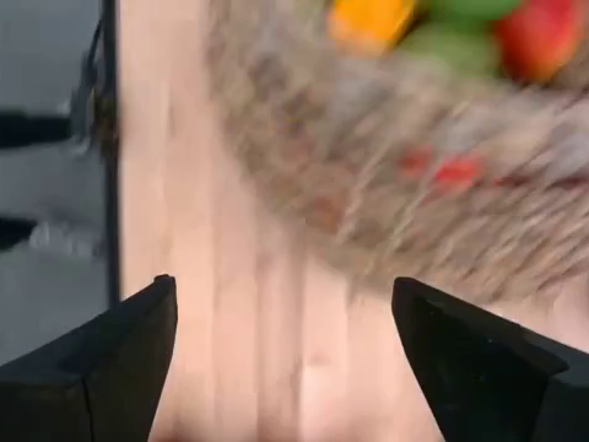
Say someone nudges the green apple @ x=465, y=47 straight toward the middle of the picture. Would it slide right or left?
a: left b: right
a
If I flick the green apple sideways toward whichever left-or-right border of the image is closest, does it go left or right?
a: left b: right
b
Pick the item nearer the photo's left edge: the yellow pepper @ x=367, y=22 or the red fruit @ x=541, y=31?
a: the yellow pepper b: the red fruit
a
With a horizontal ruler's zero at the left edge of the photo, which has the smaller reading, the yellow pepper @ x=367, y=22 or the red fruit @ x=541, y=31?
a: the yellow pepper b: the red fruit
a
